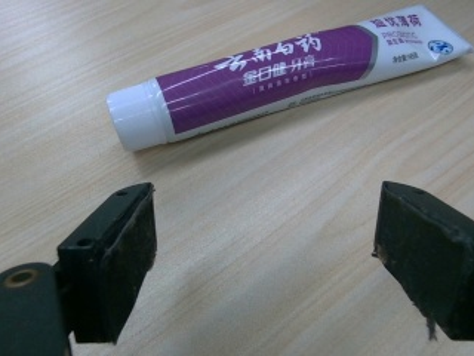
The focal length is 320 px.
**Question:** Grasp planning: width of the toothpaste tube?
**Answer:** About 3.1 cm.

